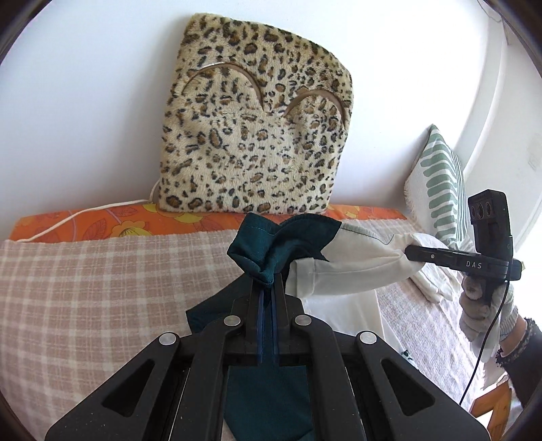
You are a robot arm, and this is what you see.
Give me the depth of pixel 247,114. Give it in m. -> ~0.314 m.
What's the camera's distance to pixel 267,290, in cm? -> ~10.3 cm.
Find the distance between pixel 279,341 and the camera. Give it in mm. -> ~68 mm.
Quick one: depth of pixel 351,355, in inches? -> ~2.4 in.
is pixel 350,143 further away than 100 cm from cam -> No.
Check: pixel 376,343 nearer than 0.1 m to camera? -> Yes.
